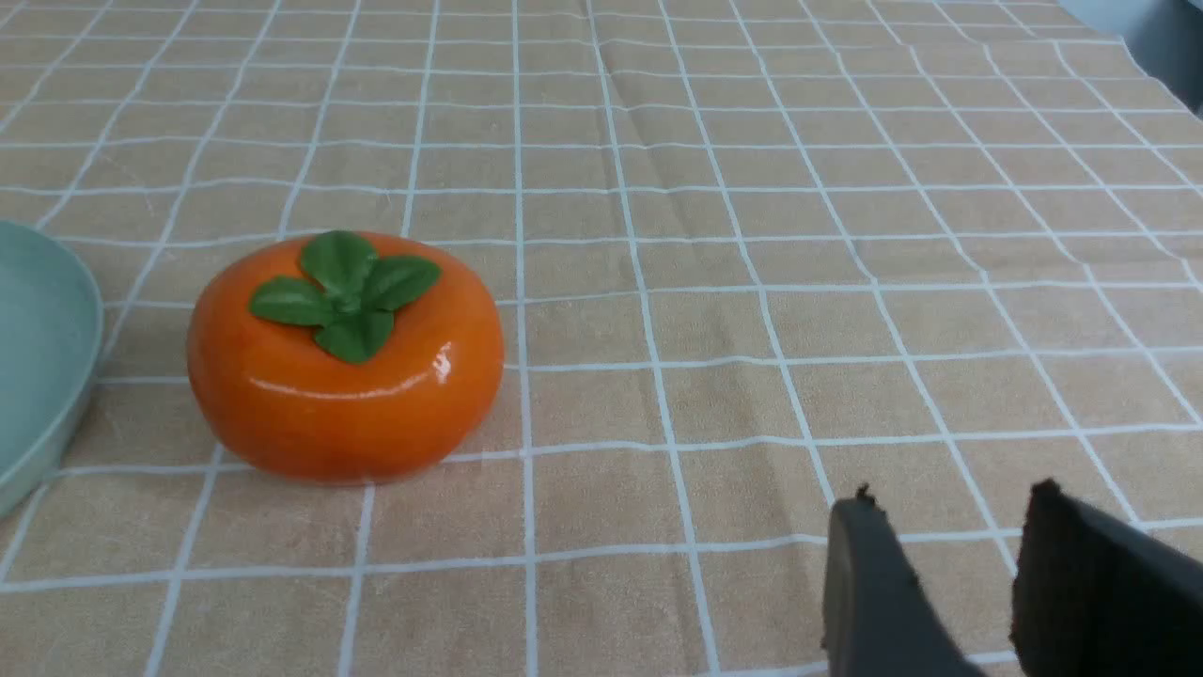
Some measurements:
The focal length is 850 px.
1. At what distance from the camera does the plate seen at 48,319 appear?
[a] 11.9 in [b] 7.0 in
[a]
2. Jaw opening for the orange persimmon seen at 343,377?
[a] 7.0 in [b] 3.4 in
[b]
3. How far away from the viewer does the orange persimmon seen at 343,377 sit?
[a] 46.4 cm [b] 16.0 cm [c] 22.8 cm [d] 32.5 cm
[c]
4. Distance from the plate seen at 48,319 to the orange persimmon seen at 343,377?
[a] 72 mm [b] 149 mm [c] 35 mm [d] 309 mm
[b]
